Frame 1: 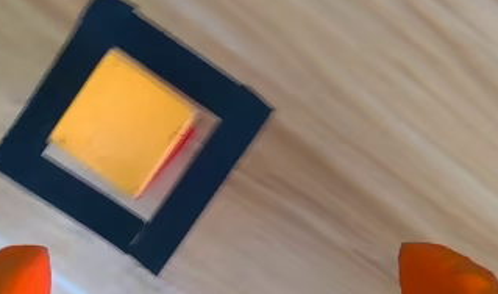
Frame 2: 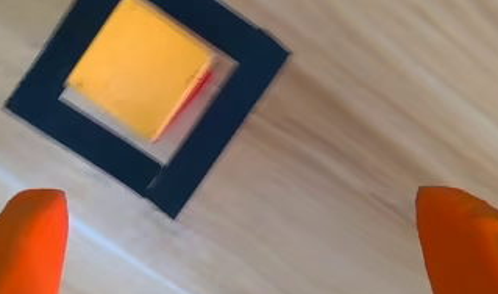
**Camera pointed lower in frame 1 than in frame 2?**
no

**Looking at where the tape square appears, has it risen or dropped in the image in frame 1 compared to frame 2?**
dropped

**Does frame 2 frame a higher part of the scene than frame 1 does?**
no

